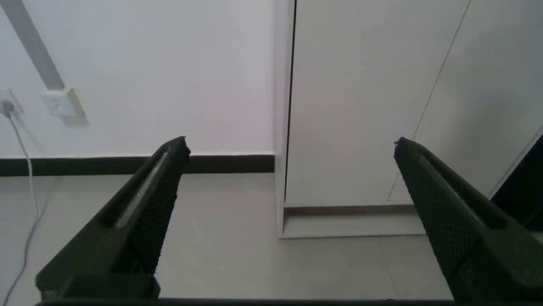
> So which is further, the spot at pixel [160, 31] or the floor at pixel [221, 229]?
floor at pixel [221, 229]
> What distance separates the spot at pixel [163, 34] from the camera? In cm, please. Roughly is fine. Just the number.
56
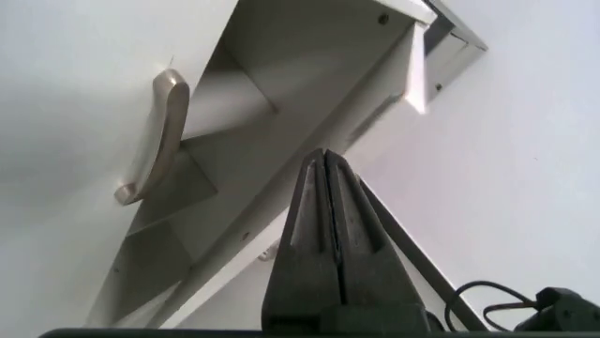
> So which is further, the spot at pixel [589, 144] or the spot at pixel [543, 279]?
spot at pixel [543, 279]
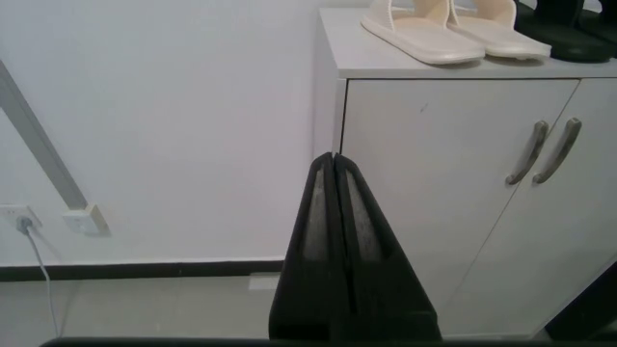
> So which is further, the spot at pixel [194, 88] or the white cabinet at pixel [423, 193]?
spot at pixel [194, 88]
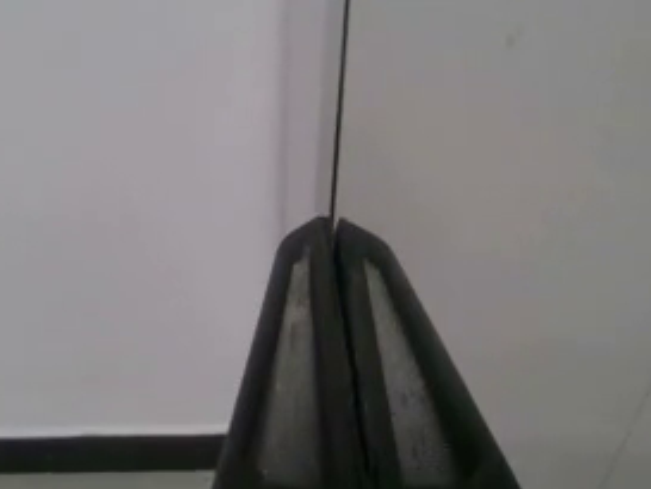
> So which is further, the spot at pixel [542, 225] or the spot at pixel [625, 34]?
spot at pixel [542, 225]
